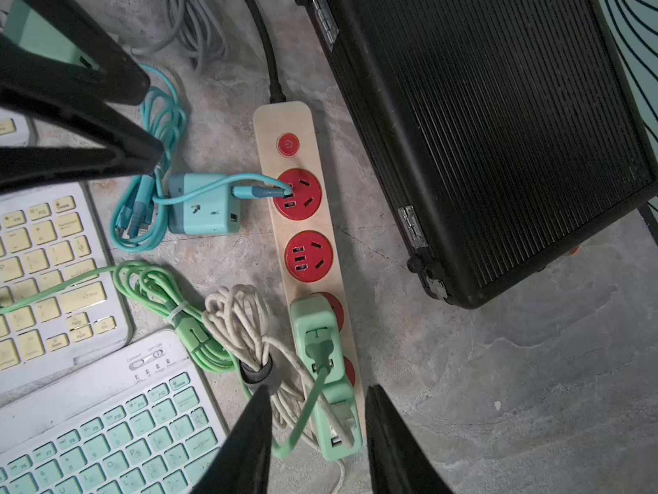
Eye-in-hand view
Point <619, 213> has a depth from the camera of 23.7cm.
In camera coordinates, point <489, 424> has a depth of 28.2cm.
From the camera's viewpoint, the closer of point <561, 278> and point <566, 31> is point <566, 31>.
